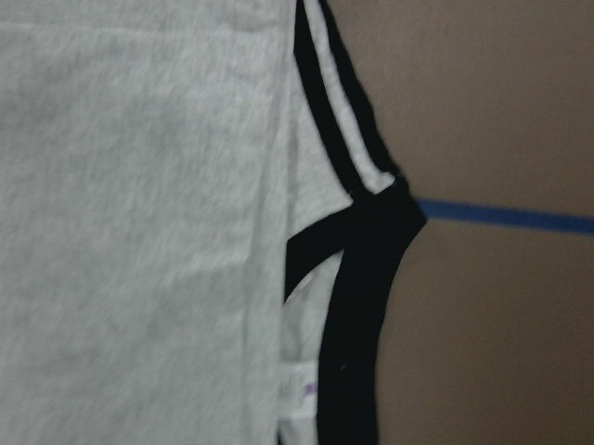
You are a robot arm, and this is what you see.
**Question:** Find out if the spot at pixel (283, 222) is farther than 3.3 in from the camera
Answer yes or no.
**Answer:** yes

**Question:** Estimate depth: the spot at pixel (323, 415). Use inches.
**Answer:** 7.7 in

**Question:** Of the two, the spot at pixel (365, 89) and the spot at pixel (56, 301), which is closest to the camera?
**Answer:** the spot at pixel (56, 301)

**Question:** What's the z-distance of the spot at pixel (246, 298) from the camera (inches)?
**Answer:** 7.7 in

